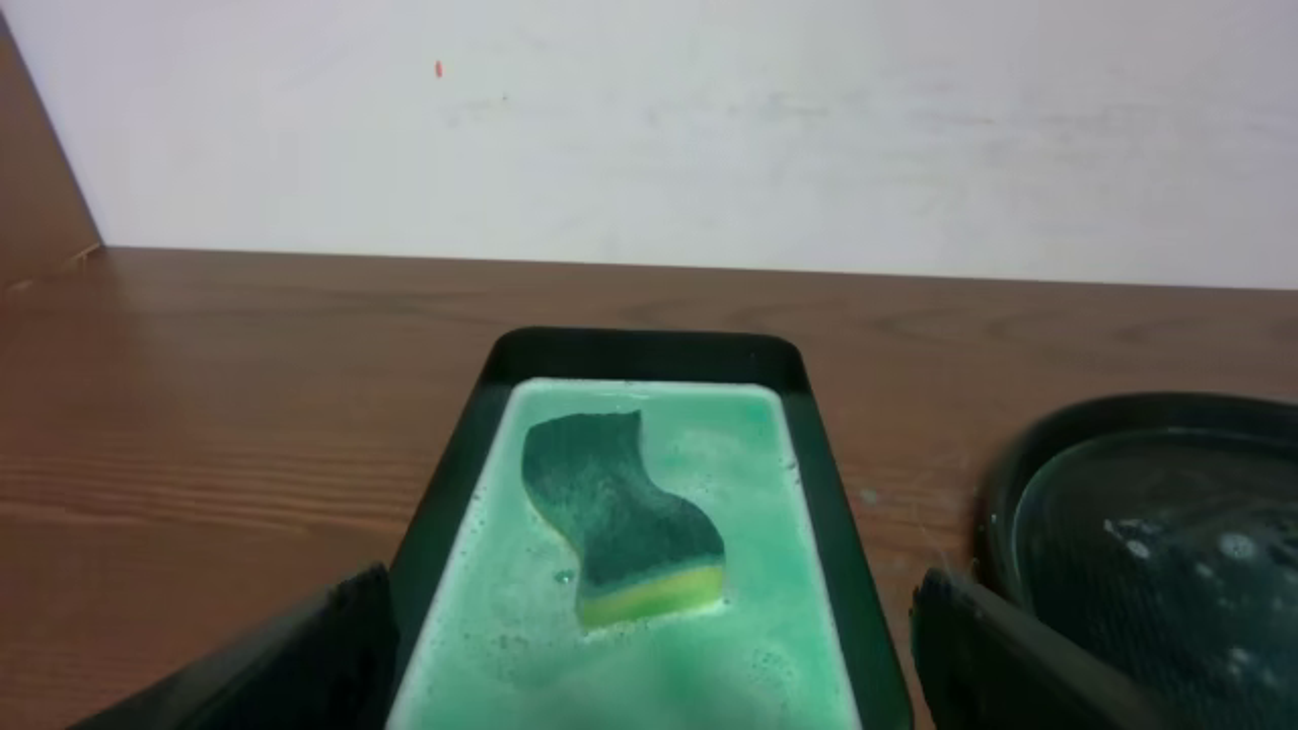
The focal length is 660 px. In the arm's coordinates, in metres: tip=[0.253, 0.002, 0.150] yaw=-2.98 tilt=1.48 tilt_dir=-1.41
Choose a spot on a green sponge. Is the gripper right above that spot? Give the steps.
Green sponge: pixel (641, 536)
Where the gripper would land: below the picture
Error right in the picture ≈ 0.000 m
Error up in the picture ≈ 0.162 m
Picture right, in the arm's axes = (cos(yaw), sin(yaw)) = (cos(-2.98), sin(-2.98)) = (-0.987, -0.161)
Picture up, in the arm's axes = (-sin(yaw), cos(yaw)) = (0.161, -0.987)
Move = error right × picture right + error up × picture up = 0.000 × (-0.987, -0.161) + 0.162 × (0.161, -0.987) = (0.026, -0.160) m
Target = tip + move = (0.253, 0.002) + (0.026, -0.160) = (0.279, -0.158) m
Length of the move = √(0.026² + (-0.160)²) = 0.162 m
Lined up (within 0.02 m)? 0.162 ≥ 0.02, so no
